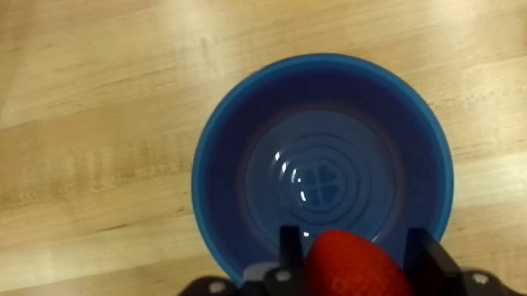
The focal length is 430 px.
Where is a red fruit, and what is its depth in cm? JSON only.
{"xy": [356, 279], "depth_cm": 14.5}
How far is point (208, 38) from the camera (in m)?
0.261
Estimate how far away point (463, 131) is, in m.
0.246
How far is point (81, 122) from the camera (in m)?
0.273
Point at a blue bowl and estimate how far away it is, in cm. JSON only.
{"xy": [322, 156], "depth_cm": 23.8}
